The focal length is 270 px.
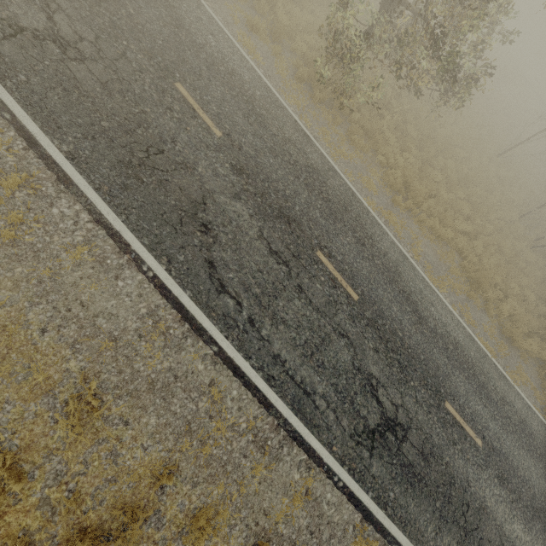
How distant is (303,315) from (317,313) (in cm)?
45

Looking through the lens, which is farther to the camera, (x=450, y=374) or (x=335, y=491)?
(x=450, y=374)

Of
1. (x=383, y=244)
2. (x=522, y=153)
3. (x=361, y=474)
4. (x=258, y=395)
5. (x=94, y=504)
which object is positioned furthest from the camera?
(x=522, y=153)

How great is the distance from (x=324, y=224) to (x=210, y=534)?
7271mm

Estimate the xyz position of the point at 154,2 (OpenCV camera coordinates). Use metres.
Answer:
(-3.44, -7.85, 7.94)

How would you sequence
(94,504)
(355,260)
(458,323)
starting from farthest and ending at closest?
(458,323) > (355,260) > (94,504)

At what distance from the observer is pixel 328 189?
8.94 meters

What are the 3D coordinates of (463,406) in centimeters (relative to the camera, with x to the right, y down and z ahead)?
(585, 410, 838)

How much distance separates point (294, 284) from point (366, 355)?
106 inches

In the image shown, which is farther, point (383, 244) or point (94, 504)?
point (383, 244)

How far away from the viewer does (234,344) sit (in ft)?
18.5

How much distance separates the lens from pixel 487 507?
24.3 feet

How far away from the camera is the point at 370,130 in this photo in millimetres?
12469

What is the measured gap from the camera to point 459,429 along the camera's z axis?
7.92 meters

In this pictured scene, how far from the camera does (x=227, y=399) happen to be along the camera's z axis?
535cm

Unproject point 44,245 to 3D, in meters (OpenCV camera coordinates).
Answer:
(-4.00, -0.49, 4.78)

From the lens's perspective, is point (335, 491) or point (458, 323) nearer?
point (335, 491)

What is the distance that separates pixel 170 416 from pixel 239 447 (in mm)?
1453

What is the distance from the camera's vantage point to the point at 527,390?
11188 millimetres

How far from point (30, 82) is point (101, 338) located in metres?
5.33

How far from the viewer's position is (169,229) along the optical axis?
228 inches

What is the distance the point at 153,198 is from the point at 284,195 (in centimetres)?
352

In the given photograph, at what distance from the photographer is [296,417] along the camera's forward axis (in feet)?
18.9
